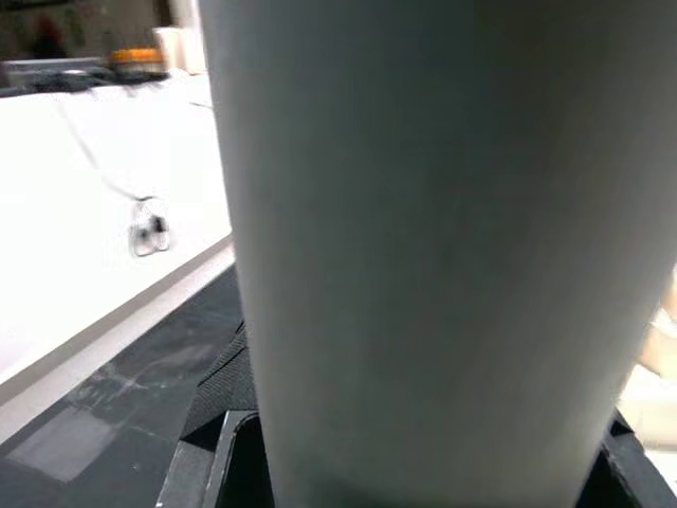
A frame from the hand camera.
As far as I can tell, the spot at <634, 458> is 6.3 centimeters from the camera.
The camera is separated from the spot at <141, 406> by 29.4 centimeters.
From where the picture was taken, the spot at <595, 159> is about 3.8 centimeters away.
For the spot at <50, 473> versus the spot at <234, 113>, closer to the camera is the spot at <234, 113>.
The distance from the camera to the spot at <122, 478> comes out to 24.7 centimeters.
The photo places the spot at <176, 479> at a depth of 6.0 centimeters.
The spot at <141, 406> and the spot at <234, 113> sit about 30.5 centimeters from each other.
